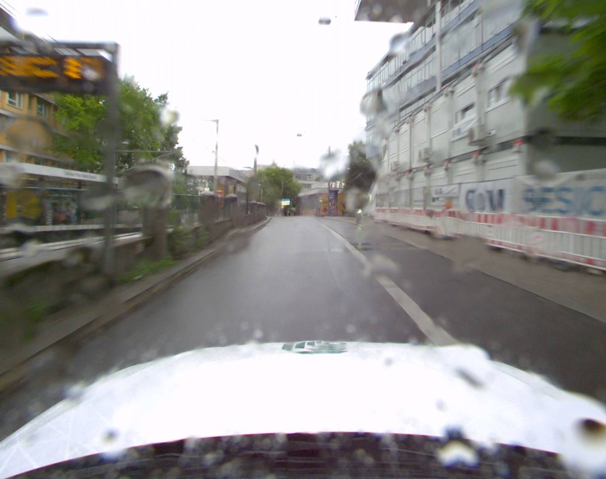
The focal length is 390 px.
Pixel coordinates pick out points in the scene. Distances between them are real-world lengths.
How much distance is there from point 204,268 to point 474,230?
27.1 feet

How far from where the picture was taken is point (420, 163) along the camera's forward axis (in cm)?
1806

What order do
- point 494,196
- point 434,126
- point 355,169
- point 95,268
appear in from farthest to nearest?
point 355,169 → point 434,126 → point 494,196 → point 95,268

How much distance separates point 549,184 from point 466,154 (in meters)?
4.73

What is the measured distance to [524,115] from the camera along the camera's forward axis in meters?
9.62

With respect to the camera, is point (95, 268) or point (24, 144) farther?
point (24, 144)

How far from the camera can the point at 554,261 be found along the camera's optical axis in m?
8.32

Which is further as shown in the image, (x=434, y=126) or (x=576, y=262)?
(x=434, y=126)

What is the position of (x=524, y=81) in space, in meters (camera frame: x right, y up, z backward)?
(4.80, 3.39, -8.13)

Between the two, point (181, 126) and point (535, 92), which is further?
point (181, 126)

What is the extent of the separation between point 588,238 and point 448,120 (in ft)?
27.5

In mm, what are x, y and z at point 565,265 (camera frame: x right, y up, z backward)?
(5181, -479, -7809)

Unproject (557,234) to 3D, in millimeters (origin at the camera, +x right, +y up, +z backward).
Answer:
(5423, 121, -8363)

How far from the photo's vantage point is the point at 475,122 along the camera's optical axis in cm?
1132

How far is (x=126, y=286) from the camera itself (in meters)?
6.43

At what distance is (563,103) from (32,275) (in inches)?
333

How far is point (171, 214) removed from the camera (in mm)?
8592

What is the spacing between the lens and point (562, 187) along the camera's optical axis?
27.2 ft

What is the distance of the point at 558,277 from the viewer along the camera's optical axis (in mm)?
6996

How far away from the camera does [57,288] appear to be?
4.96m

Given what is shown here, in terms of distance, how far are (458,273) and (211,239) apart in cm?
773

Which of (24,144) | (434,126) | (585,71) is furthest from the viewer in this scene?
(24,144)

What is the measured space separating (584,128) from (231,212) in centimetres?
1265
